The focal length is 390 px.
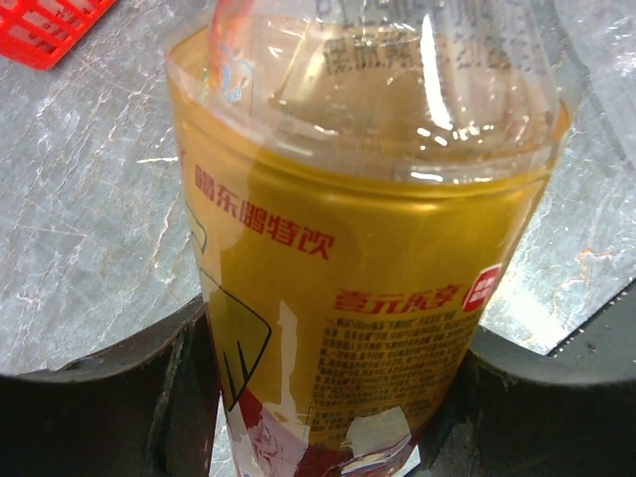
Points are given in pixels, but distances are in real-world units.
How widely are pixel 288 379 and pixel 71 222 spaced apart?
1.050 feet

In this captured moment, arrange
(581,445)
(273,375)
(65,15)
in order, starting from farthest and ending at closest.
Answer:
(65,15)
(273,375)
(581,445)

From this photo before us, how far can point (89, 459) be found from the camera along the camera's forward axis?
2.39 inches

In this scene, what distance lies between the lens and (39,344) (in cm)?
32.0

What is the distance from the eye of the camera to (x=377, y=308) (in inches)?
2.57

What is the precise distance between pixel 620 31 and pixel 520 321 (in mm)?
242

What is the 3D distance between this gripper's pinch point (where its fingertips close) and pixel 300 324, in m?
0.081

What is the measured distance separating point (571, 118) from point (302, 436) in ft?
1.067

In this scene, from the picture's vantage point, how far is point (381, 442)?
0.299ft

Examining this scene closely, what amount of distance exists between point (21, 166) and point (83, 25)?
0.417 feet

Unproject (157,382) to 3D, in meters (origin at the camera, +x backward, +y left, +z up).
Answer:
(-0.079, 0.034, -0.029)

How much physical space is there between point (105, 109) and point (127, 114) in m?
0.019

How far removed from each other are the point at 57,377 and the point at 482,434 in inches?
2.82

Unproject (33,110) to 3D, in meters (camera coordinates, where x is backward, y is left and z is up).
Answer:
(-0.324, 0.245, 0.108)

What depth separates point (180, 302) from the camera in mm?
315

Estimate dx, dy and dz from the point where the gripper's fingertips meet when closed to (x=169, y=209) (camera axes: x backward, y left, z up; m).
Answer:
(-0.168, 0.124, 0.045)

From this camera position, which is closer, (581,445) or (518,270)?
(581,445)

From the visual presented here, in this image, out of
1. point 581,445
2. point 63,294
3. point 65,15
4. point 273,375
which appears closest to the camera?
point 581,445

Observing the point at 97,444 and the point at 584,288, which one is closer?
the point at 97,444

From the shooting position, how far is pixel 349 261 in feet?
0.197

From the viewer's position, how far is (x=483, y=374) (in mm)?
71

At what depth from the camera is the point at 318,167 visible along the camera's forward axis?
0.054 meters

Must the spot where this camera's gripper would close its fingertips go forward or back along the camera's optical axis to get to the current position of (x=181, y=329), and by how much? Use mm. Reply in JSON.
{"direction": "back", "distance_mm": 53}

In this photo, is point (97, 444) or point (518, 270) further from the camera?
point (518, 270)

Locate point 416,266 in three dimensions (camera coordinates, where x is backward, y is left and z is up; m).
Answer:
(-0.062, -0.015, -0.004)

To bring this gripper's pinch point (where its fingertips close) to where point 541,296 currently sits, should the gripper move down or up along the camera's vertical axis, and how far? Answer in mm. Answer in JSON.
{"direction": "down", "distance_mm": 25}

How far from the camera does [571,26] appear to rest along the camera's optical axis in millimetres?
306
